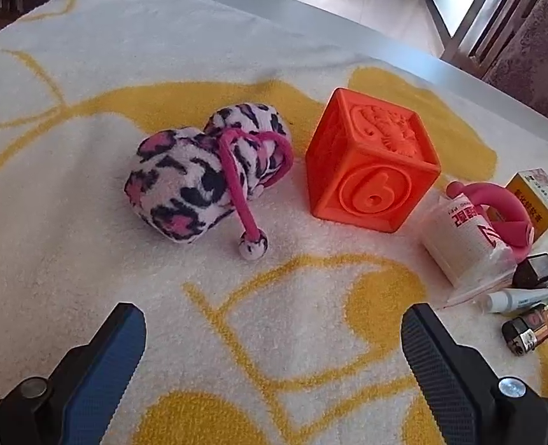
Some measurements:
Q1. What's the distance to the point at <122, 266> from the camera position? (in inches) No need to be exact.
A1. 6 inches.

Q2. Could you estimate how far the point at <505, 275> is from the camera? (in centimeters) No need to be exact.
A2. 20 centimeters.

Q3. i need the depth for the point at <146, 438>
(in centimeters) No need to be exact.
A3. 11 centimeters.

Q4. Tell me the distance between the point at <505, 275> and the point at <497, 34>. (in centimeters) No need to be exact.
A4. 123 centimeters.

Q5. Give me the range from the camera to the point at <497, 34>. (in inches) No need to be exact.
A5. 41 inches.

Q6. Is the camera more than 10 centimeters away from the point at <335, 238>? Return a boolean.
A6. True

